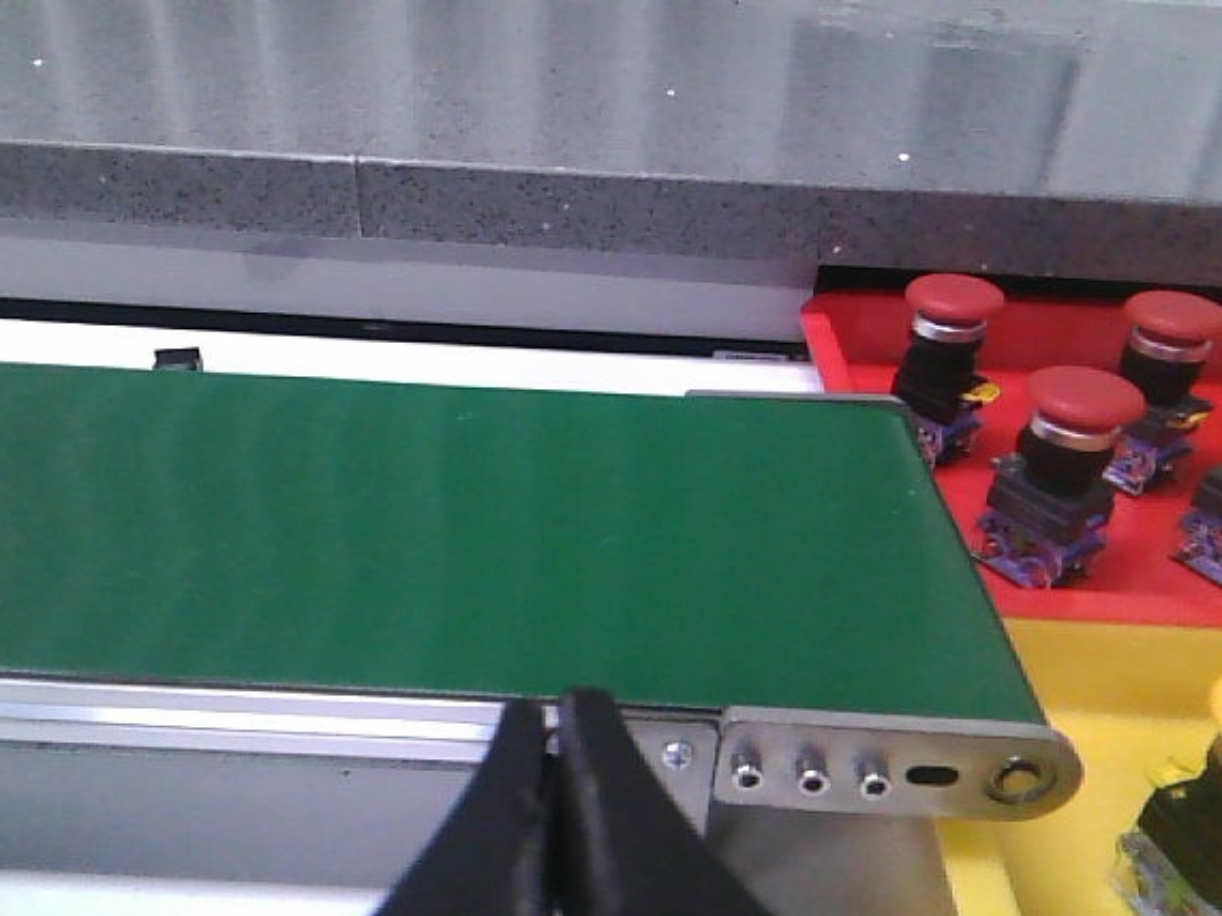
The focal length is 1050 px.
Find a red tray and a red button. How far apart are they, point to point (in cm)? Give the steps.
Red tray: pixel (854, 330), depth: about 52.2 cm
Red button: pixel (946, 298), depth: about 41.4 cm
Difference in the image plane: about 0.6 cm
Depth difference = 52.2 - 41.4 = 10.8 cm
Total distance = sqrt(difference in the image plane^2 + depth difference^2) = sqrt(0.6^2 + 10.8^2) = 10.8 cm
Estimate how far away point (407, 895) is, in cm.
7.6
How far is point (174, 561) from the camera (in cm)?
28.2
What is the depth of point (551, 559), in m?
0.287
